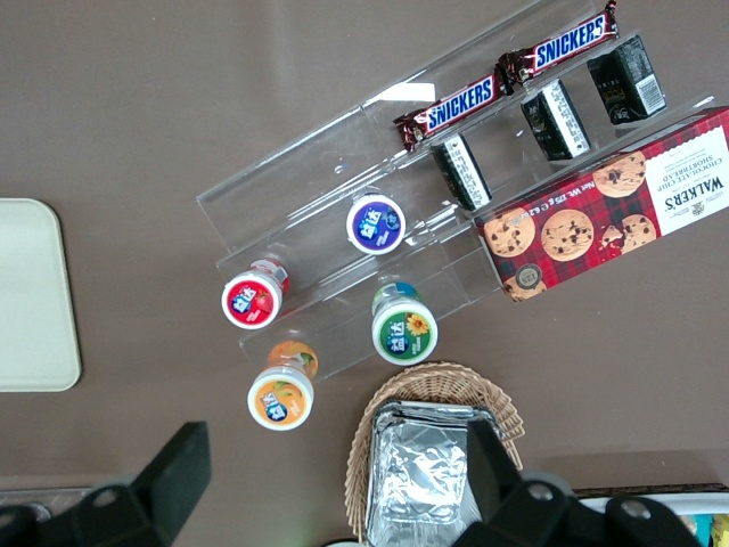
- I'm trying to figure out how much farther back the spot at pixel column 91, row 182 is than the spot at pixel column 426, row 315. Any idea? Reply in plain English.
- Estimated 19 centimeters.
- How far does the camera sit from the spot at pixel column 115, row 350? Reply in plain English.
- Looks like 61 centimeters.
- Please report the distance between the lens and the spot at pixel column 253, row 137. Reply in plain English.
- About 55 centimeters from the camera.
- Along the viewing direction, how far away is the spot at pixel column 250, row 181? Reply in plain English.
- Depth: 56 centimeters.
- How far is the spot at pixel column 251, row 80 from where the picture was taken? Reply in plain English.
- I'd estimate 54 centimeters.
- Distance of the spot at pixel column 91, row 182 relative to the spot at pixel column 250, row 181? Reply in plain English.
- Estimated: 19 centimeters.
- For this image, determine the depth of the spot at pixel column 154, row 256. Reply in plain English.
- Approximately 58 centimeters.
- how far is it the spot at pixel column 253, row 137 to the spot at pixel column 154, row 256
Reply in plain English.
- approx 20 centimeters
